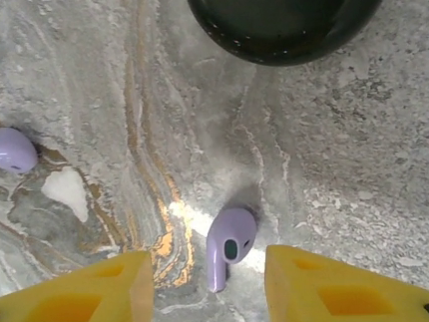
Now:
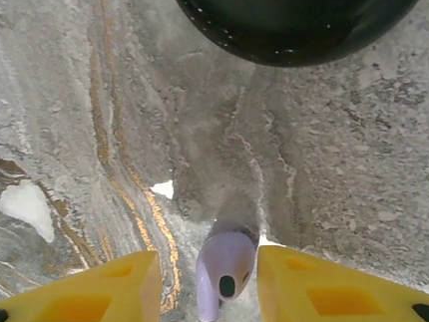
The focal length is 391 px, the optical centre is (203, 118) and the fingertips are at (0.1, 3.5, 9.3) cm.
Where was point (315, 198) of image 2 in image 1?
[306, 180]
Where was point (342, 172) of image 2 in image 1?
[328, 157]
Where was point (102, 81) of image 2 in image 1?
[134, 82]
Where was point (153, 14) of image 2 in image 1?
[176, 29]
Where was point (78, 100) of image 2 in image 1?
[114, 98]
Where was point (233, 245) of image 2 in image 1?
[238, 221]
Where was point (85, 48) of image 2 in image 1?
[122, 56]
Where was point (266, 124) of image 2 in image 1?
[265, 117]
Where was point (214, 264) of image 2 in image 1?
[221, 238]
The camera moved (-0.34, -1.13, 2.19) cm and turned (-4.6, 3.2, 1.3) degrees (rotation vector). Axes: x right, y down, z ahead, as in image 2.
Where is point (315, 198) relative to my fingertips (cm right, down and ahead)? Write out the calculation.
In image 1: (306, 180)
Lens distortion: small
Corrected for the turn = (306, 180) rotated by (4.6, -3.2, -1.3) degrees = (283, 146)
Shift in y = 146 - 198 = -52 px
Pixels from centre = 146 - 118 = 28 px
Depth = (focal length * move down - pixels from centre * move ahead) / shift = (391 * (-1.13) - 28 * 2.19) / (-52) = (-441.83 - 61.32) / (-52) = -503.15 / (-52) = 9.7 cm
Right of the camera = (x - centre x) * depth / focal length = (315 - 203) * 9.7 / 391 = 2.8 cm
Down from the camera = (y - centre y) * depth / focal length = (198 - 118) * 9.7 / 391 = 2.0 cm
From the fingertips = (right, down, depth) - fingertips = (2.8, 2.0, 9.7) - (0.1, 3.5, 9.3) = (2.7, -1.5, 0.4) cm
Would the fingertips close on that exact spot? maybe
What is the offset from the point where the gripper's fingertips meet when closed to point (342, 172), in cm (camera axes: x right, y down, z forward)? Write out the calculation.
In image 1: (328, 157)
Lens distortion: small
Corrected for the turn = (328, 157) rotated by (4.6, -3.2, -1.3) degrees = (304, 123)
Shift in y = 123 - 172 = -49 px
Pixels from centre = 123 - 118 = 5 px
Depth = (focal length * move down - pixels from centre * move ahead) / shift = (391 * (-1.13) - 5 * 2.19) / (-49) = (-441.83 - 10.95) / (-49) = -452.78 / (-49) = 9.2 cm
Right of the camera = (x - centre x) * depth / focal length = (342 - 203) * 9.2 / 391 = 3.3 cm
Down from the camera = (y - centre y) * depth / focal length = (172 - 118) * 9.2 / 391 = 1.3 cm
From the fingertips = (right, down, depth) - fingertips = (3.3, 1.3, 9.2) - (0.1, 3.5, 9.3) = (3.2, -2.2, -0.1) cm
Would the fingertips close on that exact spot? no
